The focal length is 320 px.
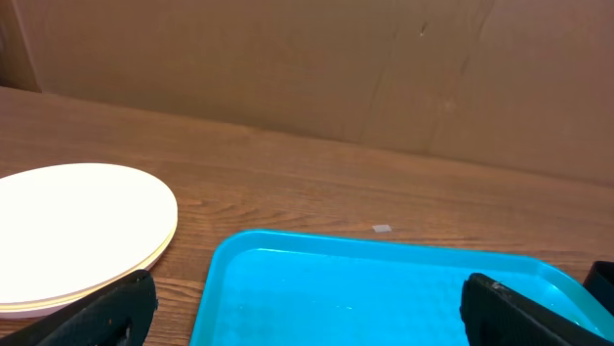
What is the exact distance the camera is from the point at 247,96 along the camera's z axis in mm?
575

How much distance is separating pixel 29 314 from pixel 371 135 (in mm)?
538

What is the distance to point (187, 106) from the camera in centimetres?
58.9

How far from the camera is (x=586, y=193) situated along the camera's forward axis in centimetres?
63.0

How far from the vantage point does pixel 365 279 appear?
1.059 ft

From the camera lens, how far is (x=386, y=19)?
503 millimetres

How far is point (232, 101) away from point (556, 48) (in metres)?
0.573

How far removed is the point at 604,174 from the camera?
0.689m

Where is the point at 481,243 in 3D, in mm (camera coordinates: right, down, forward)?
(232, 94, 417)

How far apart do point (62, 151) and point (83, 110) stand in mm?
142

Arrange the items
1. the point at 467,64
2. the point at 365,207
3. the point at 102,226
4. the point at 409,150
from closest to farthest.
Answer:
the point at 102,226 < the point at 365,207 < the point at 467,64 < the point at 409,150

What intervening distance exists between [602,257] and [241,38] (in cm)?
63.4

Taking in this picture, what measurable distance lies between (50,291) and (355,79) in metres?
0.494

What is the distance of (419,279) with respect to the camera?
338 millimetres

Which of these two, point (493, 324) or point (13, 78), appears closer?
point (493, 324)

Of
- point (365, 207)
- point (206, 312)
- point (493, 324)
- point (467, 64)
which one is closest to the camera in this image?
point (493, 324)

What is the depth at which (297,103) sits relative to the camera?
580 mm

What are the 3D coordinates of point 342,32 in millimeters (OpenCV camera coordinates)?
(57, -228, 514)

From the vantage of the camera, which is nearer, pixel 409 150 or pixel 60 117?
pixel 60 117

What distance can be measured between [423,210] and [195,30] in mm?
455

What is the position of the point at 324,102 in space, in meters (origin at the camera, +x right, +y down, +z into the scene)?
(0.032, -0.129, 0.579)

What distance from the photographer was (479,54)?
21.17 inches

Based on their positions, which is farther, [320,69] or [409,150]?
[409,150]
